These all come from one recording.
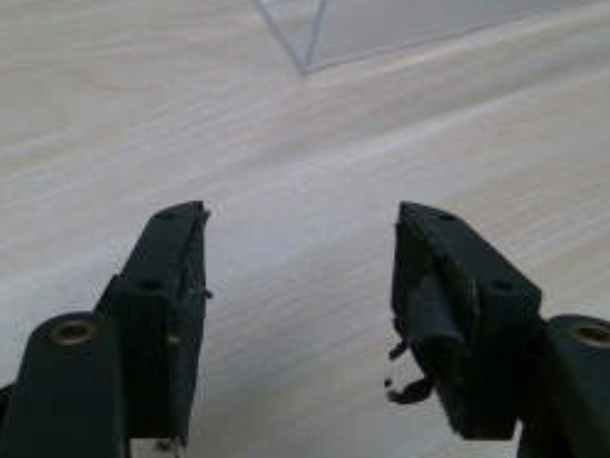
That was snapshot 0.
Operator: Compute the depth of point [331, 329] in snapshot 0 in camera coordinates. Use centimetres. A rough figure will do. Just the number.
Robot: 14
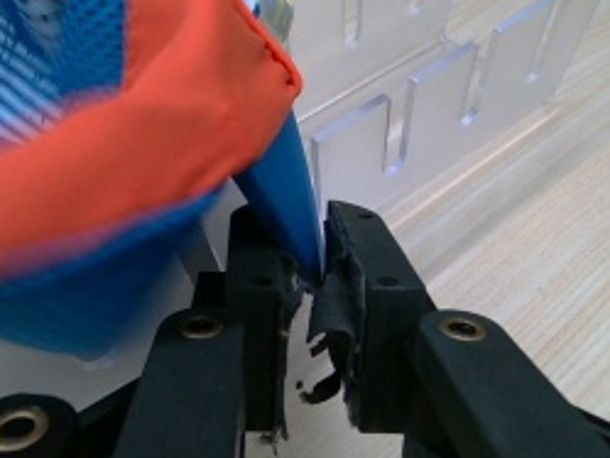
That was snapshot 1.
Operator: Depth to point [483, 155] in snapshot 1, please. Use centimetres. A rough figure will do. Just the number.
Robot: 24
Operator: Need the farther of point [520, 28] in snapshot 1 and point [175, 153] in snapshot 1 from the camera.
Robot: point [520, 28] in snapshot 1
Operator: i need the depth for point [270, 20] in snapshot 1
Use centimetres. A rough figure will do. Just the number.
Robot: 8
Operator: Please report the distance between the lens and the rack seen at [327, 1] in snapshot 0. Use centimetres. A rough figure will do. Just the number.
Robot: 16
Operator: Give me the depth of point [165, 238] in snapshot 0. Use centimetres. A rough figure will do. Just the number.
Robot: 9
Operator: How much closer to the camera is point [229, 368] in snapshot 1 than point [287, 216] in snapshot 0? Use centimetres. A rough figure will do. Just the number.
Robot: 9
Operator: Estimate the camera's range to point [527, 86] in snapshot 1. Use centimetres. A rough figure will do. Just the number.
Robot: 22
